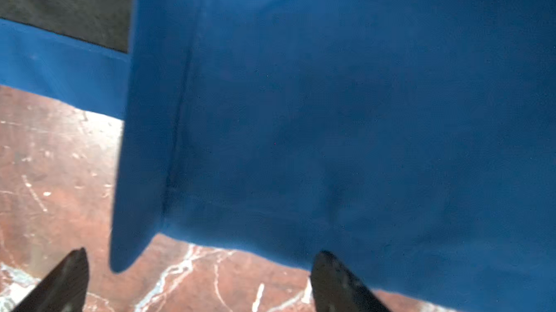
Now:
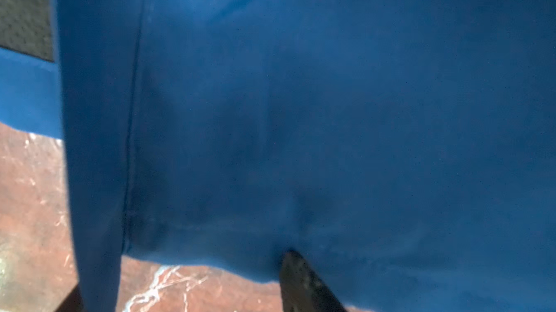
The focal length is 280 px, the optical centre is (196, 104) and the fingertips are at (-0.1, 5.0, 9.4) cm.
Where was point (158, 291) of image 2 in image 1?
[191, 262]
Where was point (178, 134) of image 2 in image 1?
[222, 110]
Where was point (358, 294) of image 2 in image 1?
[385, 277]
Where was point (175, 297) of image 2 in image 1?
[206, 269]
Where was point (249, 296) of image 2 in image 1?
[276, 268]
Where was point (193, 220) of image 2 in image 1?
[228, 200]
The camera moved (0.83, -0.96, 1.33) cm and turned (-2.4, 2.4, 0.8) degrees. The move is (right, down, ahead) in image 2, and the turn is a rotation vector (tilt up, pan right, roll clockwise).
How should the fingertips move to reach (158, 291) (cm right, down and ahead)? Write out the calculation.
In image 1: (191, 262)
Lens distortion: small
Without the rotation = (191, 262) rotated by (2.4, -2.4, -0.8) degrees = (182, 247)
Shift in y = 247 − 291 = -44 px
Pixels from centre = 247 − 104 = 143 px
Depth = (focal length × move down − pixels from centre × move ahead) / shift = (280 × (-0.96) − 143 × 1.33) / (-44) = (-268.8 − 190.19) / (-44) = -458.99 / (-44) = 10.4 cm
Right of the camera ≈ -1.4 cm
Down from the camera ≈ 6.5 cm
From the fingertips = (right, down, depth) − fingertips = (-1.4, 6.5, 10.4) − (-0.1, 5.0, 9.4) = (-1.3, 1.5, 1.0) cm
Between the fingers? maybe
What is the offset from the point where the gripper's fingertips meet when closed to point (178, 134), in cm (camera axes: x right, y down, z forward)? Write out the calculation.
In image 1: (222, 110)
Lens distortion: small
Without the rotation = (222, 110) rotated by (2.4, -2.4, -0.8) degrees = (210, 98)
Shift in y = 98 − 134 = -36 px
Pixels from centre = 98 − 104 = -6 px
Depth = (focal length × move down − pixels from centre × move ahead) / shift = (280 × (-0.96) − (-6) × 1.33) / (-36) = (-268.8 − (-7.98)) / (-36) = -260.82 / (-36) = 7.2 cm
Right of the camera = (x − centre x) × depth / focal length = (178 − 196) × 7.2 / 280 = -0.5 cm
Down from the camera = (y − centre y) × depth / focal length = (134 − 104) × 7.2 / 280 = 0.8 cm
From the fingertips = (right, down, depth) − fingertips = (-0.5, 0.8, 7.2) − (-0.1, 5.0, 9.4) = (-0.4, -4.2, -2.2) cm
Between the fingers? no
